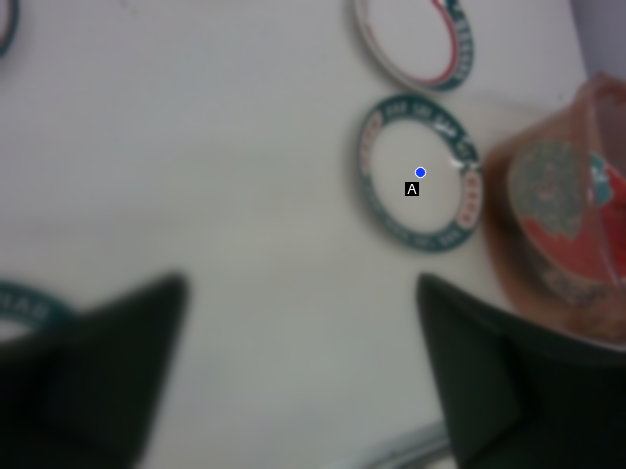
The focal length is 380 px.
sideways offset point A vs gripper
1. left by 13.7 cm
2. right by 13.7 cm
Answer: 2
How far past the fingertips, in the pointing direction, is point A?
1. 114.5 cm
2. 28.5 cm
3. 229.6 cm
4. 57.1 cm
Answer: 2
